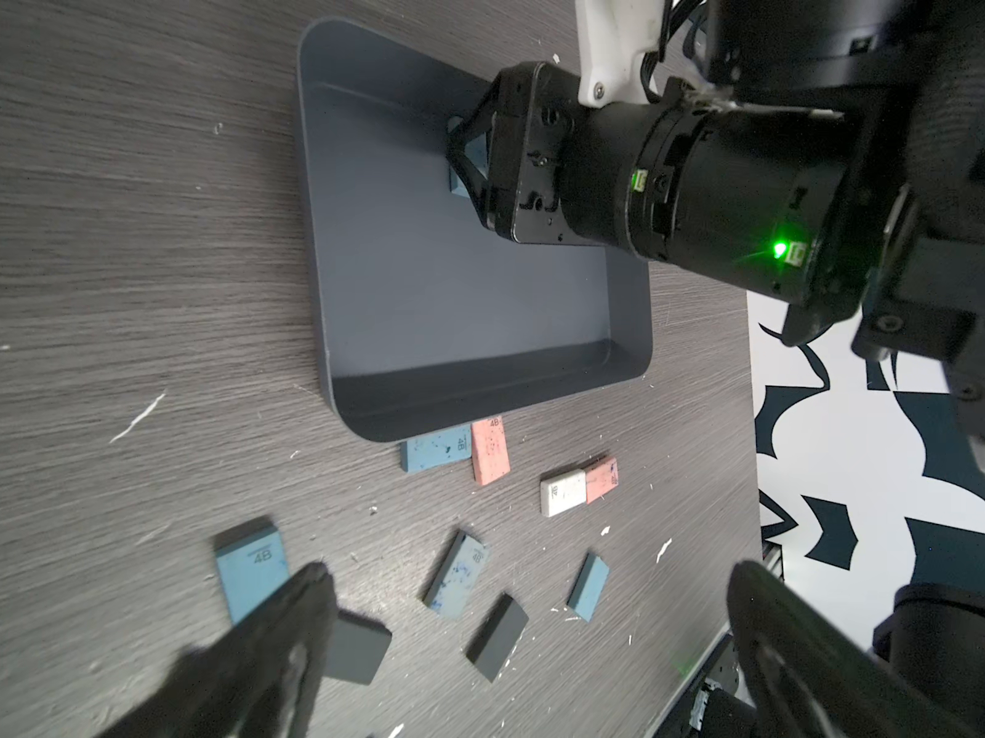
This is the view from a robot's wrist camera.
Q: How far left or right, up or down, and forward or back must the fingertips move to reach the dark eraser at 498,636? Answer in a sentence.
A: It's 17 millimeters to the left, 201 millimeters down and 108 millimeters forward.
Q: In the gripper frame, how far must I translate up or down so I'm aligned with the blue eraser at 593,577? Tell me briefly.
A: Move 234 millimeters down.
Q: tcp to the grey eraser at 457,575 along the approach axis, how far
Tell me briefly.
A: Roughly 112 millimeters.
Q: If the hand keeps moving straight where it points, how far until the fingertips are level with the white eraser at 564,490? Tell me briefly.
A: 187 millimeters from the fingertips.
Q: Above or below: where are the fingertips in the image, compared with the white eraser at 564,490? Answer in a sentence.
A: The fingertips appear below the white eraser at 564,490 in the image.
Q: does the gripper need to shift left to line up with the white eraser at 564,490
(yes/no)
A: No.
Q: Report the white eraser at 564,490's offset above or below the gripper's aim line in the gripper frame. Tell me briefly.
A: Shift 152 millimeters down.
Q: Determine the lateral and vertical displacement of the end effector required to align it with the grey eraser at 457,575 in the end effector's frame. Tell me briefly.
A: You'd move 41 millimeters to the left and 146 millimeters down.
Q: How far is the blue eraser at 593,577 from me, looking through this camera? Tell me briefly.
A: Approximately 357 millimeters.
